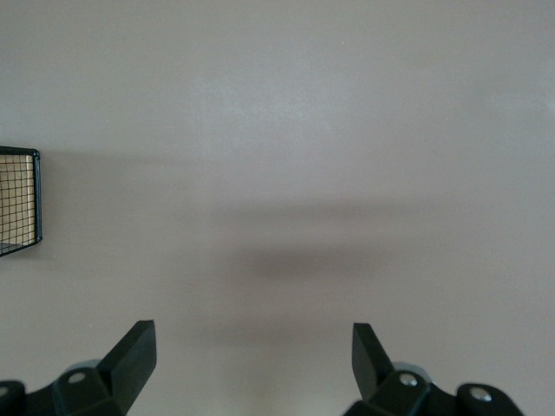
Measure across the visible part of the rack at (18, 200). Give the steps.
True size ≈ 16.6 cm
Opposite edges: (21, 147), (21, 249)
Apparent size = 249 - 147 = 102 px
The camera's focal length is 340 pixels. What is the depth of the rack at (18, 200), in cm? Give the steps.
Distance = focal length · true size / apparent size = 340 · 16.6 / 102 = 55.3 cm
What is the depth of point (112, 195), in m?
0.554
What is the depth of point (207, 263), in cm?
56.9
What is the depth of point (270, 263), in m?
0.566
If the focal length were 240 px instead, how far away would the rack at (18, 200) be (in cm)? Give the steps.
Distance = focal length · true size / apparent size = 240 · 16.6 / 102 = 39.1 cm
